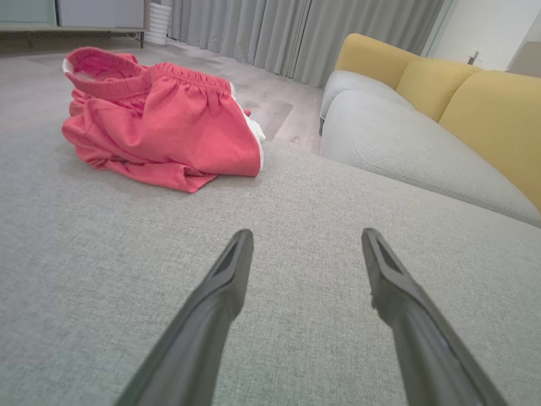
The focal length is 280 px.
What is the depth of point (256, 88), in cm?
243.0
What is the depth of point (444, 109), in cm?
159.8
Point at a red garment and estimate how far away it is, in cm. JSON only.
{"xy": [156, 127], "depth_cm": 23.3}
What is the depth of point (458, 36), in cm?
236.8
